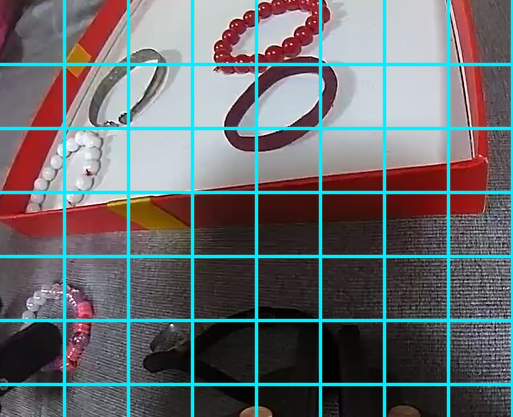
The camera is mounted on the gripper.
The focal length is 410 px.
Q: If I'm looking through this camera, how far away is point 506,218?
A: Approximately 11.8 centimeters.
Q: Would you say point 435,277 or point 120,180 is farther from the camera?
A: Point 120,180.
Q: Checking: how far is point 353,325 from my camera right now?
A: Approximately 11.3 centimeters.
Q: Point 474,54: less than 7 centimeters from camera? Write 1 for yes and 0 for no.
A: 0
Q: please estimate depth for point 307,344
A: Approximately 10.9 centimeters.
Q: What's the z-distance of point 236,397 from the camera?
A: Approximately 12.5 centimeters.
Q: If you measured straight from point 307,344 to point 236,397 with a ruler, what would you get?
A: Approximately 3.6 centimeters.
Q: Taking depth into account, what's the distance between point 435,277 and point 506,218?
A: Approximately 3.3 centimeters.
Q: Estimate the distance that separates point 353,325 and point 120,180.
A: Approximately 14.8 centimeters.
